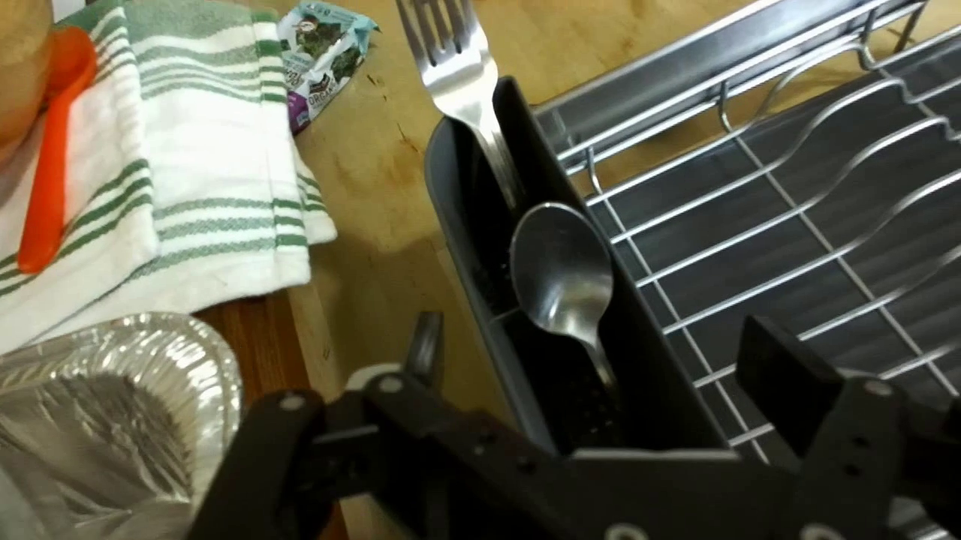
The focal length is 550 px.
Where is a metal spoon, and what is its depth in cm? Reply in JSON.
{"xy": [561, 262], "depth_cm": 19.4}
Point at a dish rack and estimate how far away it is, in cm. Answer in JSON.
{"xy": [758, 300], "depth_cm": 28.6}
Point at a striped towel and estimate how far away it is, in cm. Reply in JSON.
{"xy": [209, 150], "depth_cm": 27.3}
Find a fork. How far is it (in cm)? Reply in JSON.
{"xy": [466, 83], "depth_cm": 23.3}
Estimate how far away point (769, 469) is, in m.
0.09
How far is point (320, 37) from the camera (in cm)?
49.5
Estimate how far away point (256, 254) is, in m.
0.25
